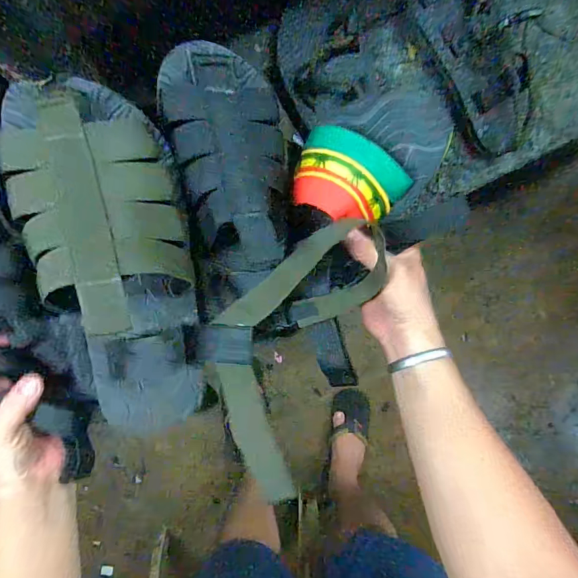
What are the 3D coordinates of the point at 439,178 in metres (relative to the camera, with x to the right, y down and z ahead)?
(0.209, -0.154, 0.561)

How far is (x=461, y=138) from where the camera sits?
0.537m

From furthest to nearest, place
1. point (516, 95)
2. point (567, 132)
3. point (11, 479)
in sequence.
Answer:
point (567, 132) → point (516, 95) → point (11, 479)

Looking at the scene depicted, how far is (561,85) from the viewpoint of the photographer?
0.565 meters

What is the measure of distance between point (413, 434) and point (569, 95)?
1.751 feet

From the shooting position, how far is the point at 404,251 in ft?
1.333

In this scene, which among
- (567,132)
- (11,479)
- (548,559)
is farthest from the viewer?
(567,132)

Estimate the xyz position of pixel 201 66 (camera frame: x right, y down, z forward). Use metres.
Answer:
(-0.071, -0.180, 0.326)

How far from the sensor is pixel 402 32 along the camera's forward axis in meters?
0.525

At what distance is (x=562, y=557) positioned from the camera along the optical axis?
0.288 m

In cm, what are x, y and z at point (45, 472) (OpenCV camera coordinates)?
(-22.6, 17.0, 37.3)

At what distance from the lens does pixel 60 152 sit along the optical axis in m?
0.268

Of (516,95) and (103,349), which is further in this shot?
(516,95)

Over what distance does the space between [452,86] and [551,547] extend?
1.675ft

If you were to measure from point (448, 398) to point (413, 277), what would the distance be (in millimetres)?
115

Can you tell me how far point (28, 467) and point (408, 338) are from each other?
14.49 inches

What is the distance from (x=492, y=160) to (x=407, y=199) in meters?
0.117

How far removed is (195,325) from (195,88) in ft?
0.637

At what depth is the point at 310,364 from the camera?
1.234 ft

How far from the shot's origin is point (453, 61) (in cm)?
51.9

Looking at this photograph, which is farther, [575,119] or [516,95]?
[575,119]

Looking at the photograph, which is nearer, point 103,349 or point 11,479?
point 103,349

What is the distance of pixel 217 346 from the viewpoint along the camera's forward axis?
35.1cm
